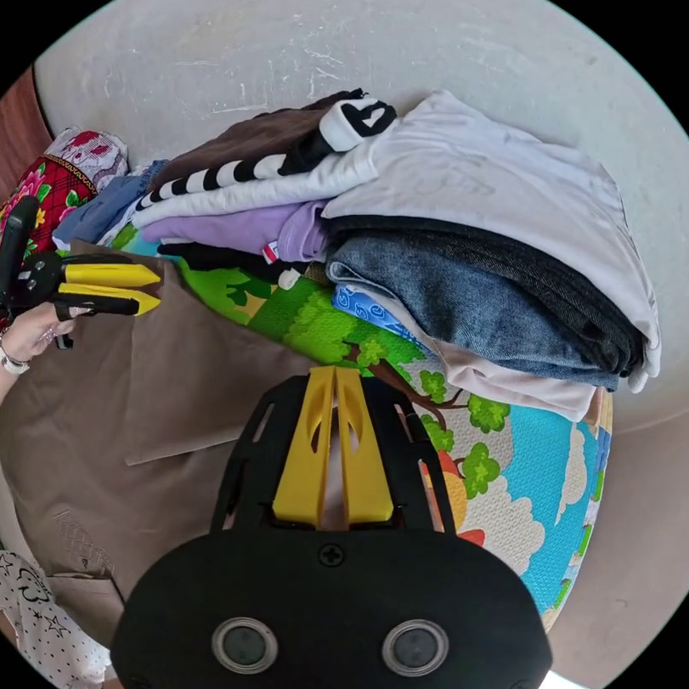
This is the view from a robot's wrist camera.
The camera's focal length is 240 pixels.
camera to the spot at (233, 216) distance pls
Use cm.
Approx. 28.2 cm.

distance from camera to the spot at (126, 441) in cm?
Approx. 21.7 cm.

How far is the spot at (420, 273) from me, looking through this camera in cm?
Approx. 19.5 cm.

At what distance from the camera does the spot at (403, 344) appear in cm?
Approx. 31.3 cm.

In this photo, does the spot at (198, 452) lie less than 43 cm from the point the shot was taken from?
Yes.

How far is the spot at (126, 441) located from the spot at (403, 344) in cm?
Approx. 40.1 cm.

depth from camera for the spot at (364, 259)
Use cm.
Approx. 20.7 cm.

